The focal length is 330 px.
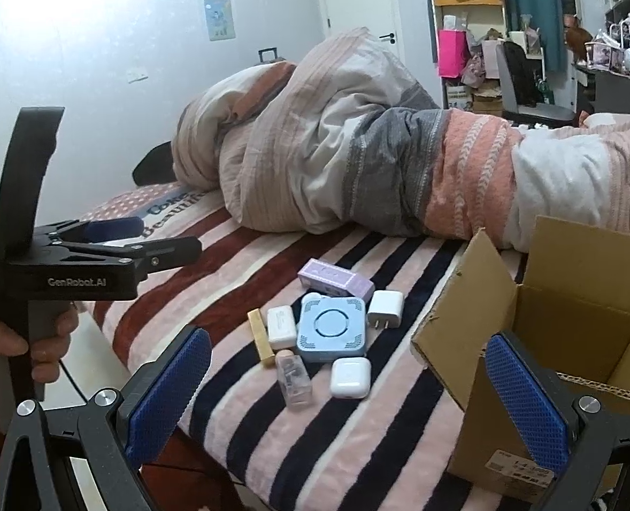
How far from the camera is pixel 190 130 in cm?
72.9

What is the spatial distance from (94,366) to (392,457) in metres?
1.470

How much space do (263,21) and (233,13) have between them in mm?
357

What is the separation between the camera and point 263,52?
2.560 meters

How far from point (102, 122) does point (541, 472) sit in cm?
267.1

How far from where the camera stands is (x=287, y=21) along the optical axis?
2771 mm

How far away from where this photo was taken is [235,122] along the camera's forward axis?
27.58 inches

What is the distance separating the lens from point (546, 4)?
61.39 inches

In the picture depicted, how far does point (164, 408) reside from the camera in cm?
8.3

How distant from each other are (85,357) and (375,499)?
156.3 centimetres

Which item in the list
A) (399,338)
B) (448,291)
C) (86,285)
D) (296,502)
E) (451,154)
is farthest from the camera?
(451,154)

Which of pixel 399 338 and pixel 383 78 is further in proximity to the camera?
pixel 383 78

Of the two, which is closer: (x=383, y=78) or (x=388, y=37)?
(x=383, y=78)

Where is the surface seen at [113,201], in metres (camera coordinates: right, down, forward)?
(-0.742, -0.186, 1.031)

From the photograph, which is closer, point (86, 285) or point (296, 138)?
point (86, 285)

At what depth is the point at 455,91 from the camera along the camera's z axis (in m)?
2.378

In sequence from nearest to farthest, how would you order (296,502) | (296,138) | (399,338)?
(296,502) → (399,338) → (296,138)

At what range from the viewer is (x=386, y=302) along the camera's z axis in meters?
0.420

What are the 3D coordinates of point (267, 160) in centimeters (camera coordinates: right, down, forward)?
(-8.1, -15.6, 52.9)

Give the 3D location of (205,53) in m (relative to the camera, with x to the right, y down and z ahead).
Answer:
(-0.973, -1.686, 2.299)

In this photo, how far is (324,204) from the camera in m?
0.534

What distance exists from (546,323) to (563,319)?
0.020 metres

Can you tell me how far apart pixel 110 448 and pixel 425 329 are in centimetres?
17.2
